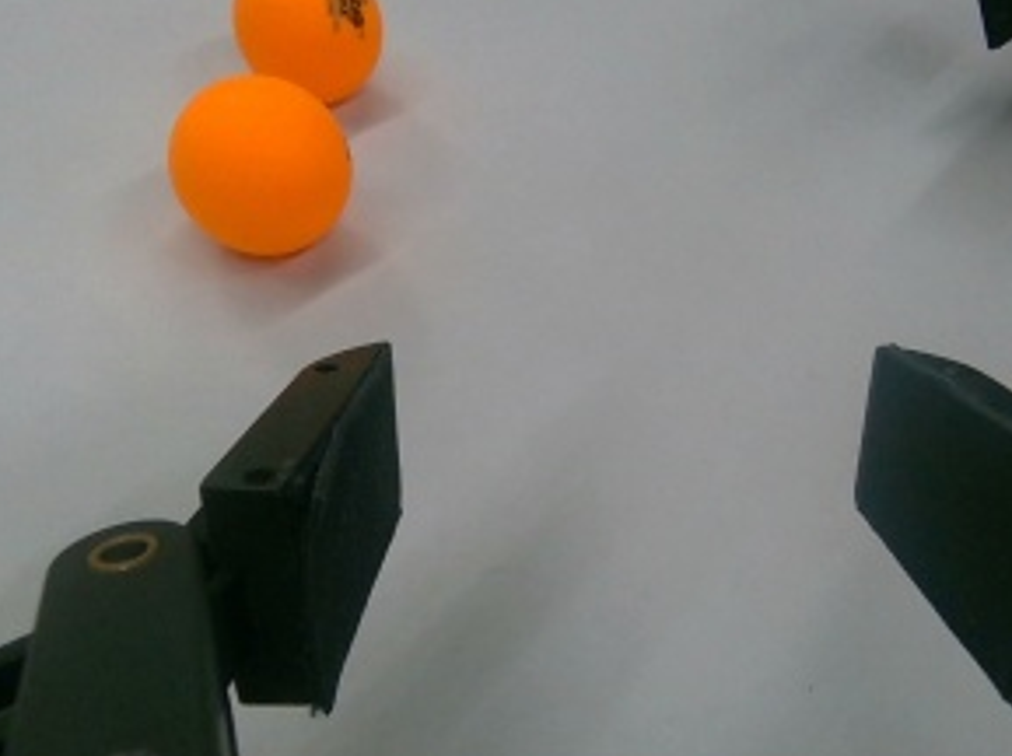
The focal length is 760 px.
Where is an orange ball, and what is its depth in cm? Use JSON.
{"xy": [260, 155], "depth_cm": 16.2}
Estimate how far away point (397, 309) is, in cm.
18.4
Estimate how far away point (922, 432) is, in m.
0.091
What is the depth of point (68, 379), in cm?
15.9
